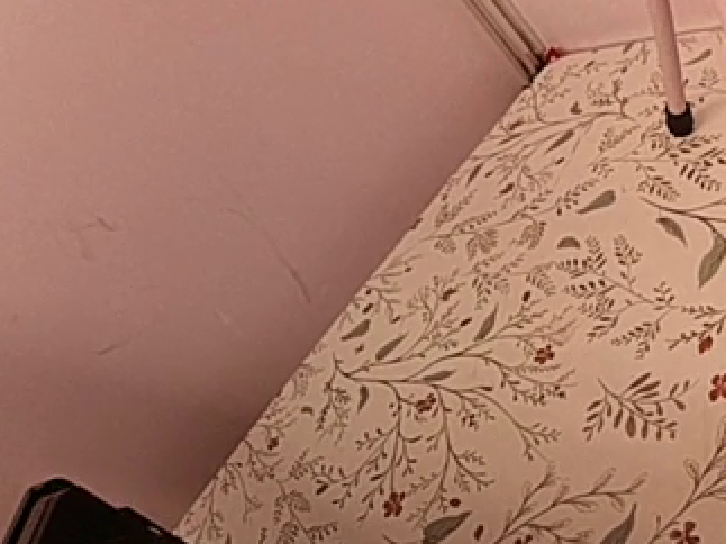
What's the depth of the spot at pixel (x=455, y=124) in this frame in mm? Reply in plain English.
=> That's 802 mm.
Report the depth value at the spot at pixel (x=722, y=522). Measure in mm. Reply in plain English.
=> It's about 272 mm away.
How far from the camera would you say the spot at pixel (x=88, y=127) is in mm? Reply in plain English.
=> 626 mm, roughly.
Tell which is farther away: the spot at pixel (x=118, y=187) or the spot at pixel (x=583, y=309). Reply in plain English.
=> The spot at pixel (x=118, y=187) is the farther one.
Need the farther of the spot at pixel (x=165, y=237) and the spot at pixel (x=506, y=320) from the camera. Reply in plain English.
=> The spot at pixel (x=165, y=237) is further.
